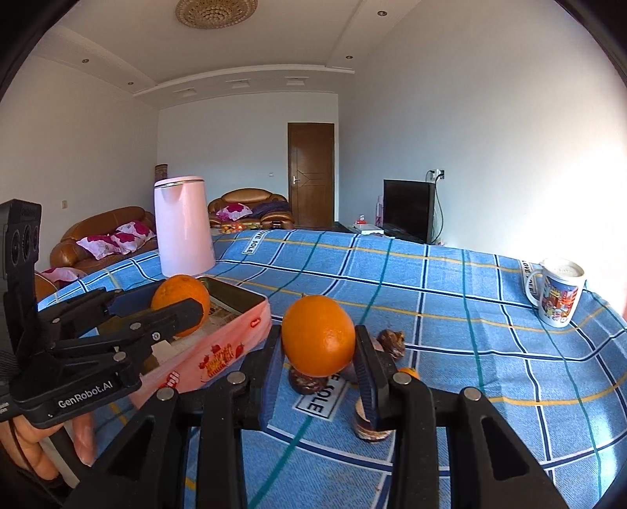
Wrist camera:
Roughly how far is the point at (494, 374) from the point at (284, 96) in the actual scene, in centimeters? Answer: 477.7 cm.
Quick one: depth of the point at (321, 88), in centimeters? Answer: 344.4 cm.
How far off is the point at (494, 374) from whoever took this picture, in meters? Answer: 0.188 m.
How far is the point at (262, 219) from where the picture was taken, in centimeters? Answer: 333.1 cm.
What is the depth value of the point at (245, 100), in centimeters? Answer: 345.4 cm.
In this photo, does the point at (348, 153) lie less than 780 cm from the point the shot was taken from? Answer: Yep.
